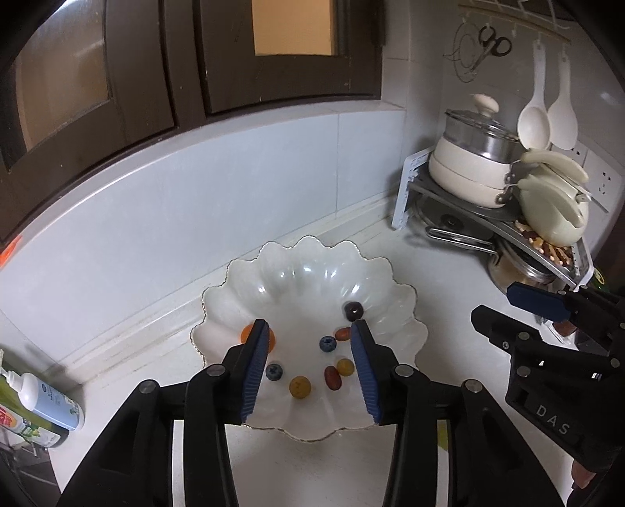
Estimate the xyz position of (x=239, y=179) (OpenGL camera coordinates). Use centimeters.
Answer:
(-9.1, 10.9, -28.4)

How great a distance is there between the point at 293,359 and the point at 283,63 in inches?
16.96

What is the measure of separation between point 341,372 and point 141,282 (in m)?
0.290

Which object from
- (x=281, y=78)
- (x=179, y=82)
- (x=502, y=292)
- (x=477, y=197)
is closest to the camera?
(x=179, y=82)

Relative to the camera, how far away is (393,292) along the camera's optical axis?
31.9cm

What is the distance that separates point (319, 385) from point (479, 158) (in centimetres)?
41.3

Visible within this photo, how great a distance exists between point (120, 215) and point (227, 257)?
174 millimetres

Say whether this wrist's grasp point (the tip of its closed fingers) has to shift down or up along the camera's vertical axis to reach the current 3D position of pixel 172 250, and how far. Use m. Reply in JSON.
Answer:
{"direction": "up", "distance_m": 0.054}

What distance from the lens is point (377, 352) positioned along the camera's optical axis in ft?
0.295

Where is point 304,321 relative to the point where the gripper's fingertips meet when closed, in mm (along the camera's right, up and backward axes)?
(-8, -47, -212)

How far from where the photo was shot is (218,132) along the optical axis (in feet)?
0.795

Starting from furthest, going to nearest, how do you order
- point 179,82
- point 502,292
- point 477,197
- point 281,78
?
point 502,292 → point 477,197 → point 281,78 → point 179,82

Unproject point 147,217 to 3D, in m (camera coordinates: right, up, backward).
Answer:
(-0.191, 0.056, -0.232)

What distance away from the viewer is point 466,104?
36.4 cm

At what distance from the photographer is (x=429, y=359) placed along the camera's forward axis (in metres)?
0.294

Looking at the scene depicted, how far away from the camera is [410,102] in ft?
1.228

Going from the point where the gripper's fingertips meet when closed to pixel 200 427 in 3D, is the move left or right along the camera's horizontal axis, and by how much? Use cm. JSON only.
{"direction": "left", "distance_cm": 3.0}

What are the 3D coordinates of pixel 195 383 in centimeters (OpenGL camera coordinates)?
(-3.8, -4.0, -6.7)

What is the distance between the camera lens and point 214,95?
244 mm

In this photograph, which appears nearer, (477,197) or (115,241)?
(115,241)

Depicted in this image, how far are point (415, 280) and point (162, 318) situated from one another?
0.423 metres

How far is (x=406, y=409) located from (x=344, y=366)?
0.760 feet

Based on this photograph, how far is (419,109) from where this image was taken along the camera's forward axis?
40.1 centimetres

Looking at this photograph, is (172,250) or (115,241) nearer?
(115,241)

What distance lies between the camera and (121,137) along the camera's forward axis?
0.200 metres

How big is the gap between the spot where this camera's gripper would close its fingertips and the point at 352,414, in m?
0.160

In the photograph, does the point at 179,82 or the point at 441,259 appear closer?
the point at 179,82
